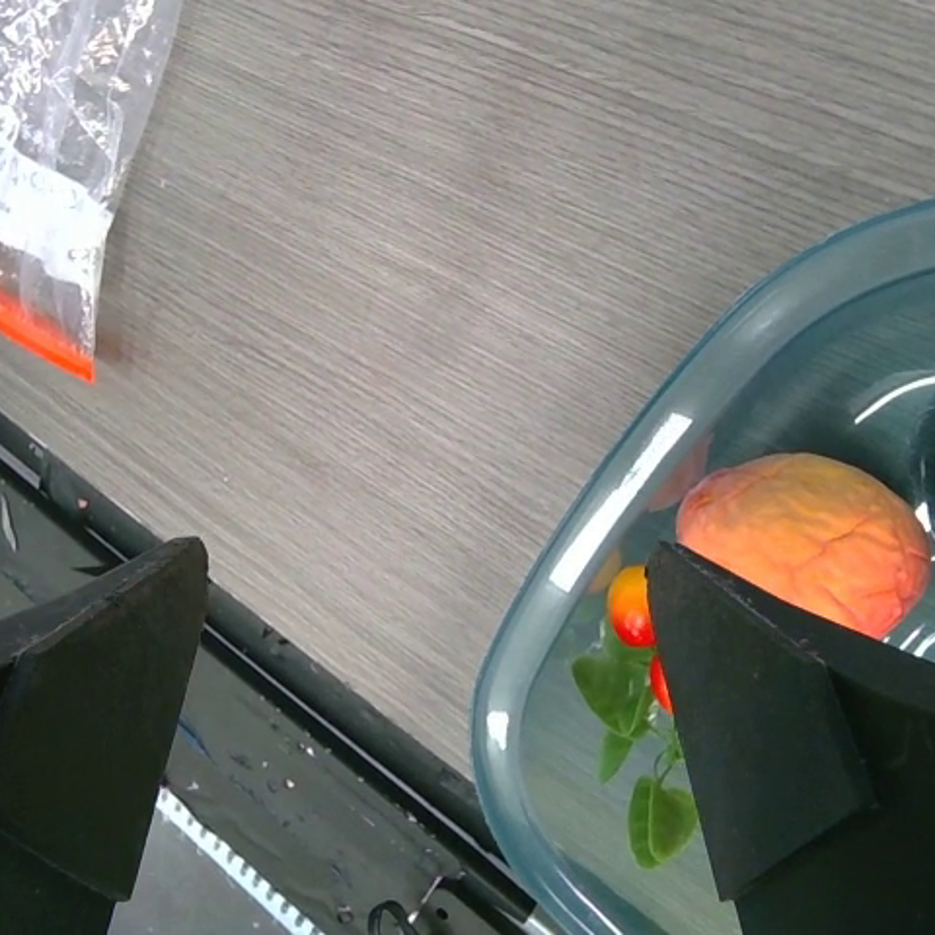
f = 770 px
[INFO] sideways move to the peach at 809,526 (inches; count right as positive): 4
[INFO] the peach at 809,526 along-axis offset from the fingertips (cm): 4
